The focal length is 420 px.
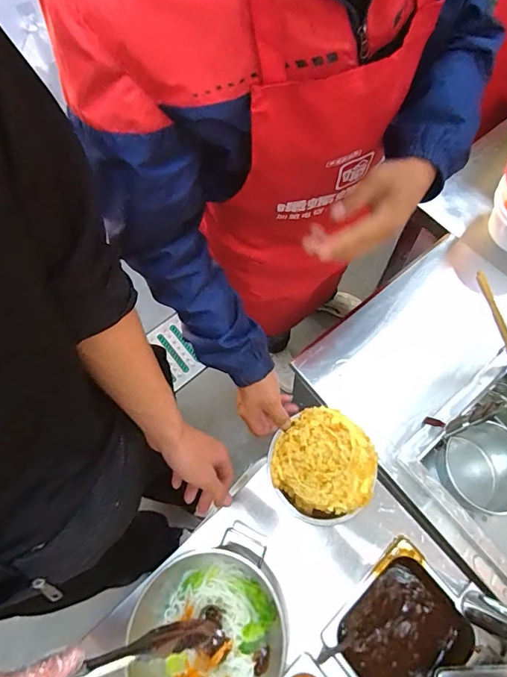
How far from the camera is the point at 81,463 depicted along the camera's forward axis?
474 millimetres

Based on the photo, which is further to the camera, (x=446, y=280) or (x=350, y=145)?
(x=446, y=280)

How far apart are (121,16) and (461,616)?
76.0 cm

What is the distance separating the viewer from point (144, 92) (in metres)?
0.329

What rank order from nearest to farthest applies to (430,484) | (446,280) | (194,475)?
(194,475) → (430,484) → (446,280)

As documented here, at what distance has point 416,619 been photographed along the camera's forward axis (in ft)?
2.039

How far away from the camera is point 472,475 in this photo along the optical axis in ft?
2.460

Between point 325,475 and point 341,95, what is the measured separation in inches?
18.15

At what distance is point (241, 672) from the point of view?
1.839 ft

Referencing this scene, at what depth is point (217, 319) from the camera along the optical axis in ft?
1.813

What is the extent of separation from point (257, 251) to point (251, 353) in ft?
0.566

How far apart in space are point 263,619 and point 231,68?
0.631 metres

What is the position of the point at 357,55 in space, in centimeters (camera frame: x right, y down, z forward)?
(10.1, -27.3, 36.9)

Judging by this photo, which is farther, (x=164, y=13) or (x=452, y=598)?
(x=452, y=598)

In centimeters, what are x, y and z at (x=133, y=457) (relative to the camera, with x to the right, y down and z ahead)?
(-14.0, 13.8, 52.7)

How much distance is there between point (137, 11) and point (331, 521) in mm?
597

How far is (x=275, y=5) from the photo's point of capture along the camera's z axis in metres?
0.308

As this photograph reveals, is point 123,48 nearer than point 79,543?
Yes

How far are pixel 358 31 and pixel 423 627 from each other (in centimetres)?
74.6

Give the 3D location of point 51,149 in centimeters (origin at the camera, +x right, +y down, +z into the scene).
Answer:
(-14.1, -13.4, 28.8)

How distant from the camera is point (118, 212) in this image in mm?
431

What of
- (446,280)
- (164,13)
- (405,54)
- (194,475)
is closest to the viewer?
(164,13)

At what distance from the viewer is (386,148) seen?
1.495ft
